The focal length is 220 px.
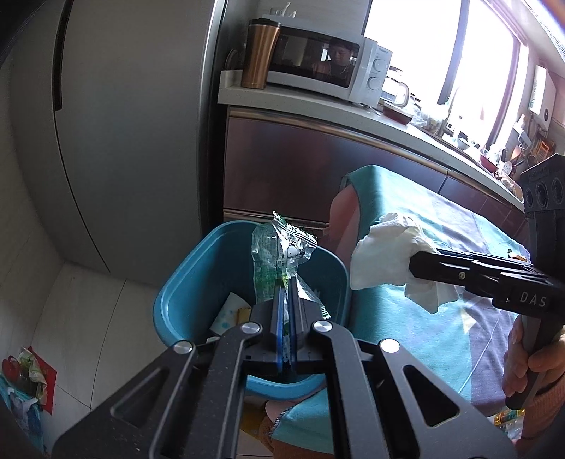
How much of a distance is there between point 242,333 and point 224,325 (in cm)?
30.4

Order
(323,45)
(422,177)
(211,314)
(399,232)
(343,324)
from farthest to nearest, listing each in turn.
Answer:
(422,177) > (323,45) > (211,314) > (343,324) > (399,232)

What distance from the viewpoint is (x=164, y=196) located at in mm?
511

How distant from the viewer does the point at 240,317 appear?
1.124 feet

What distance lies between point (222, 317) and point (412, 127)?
0.951 meters

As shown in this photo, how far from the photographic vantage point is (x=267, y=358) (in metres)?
0.066

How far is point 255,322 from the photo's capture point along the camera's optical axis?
8.0 centimetres

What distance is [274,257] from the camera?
12.4 cm

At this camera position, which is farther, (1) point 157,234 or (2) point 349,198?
(1) point 157,234

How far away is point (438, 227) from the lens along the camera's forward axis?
11.91 inches

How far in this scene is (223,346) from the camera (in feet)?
0.215

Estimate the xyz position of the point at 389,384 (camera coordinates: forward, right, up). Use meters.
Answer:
(0.049, 0.033, -0.048)

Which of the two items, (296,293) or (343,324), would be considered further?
(343,324)

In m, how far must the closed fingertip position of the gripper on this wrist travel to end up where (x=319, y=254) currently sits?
0.163

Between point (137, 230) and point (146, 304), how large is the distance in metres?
0.375

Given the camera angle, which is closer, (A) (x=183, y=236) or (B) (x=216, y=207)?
(A) (x=183, y=236)

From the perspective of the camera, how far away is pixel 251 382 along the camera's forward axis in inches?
5.75

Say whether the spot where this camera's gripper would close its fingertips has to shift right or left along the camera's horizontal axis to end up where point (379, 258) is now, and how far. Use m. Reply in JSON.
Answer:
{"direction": "right", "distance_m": 0.063}

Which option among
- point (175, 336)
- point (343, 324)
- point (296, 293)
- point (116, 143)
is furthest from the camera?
point (116, 143)

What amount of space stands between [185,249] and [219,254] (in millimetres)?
421

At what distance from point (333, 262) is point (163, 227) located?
523 mm

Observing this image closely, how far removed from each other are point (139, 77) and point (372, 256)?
527 millimetres

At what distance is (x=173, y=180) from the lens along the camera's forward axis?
48.3 cm

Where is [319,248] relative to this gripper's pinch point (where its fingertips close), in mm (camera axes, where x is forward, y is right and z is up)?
(153, 47, 9)

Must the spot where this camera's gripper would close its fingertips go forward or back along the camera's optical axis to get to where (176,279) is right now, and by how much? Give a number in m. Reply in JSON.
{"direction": "forward", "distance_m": 0.081}

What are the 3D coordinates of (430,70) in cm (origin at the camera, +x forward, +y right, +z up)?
(82.2, 89.5, 96.4)

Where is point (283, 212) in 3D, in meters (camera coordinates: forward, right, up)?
(0.682, -0.001, 0.053)
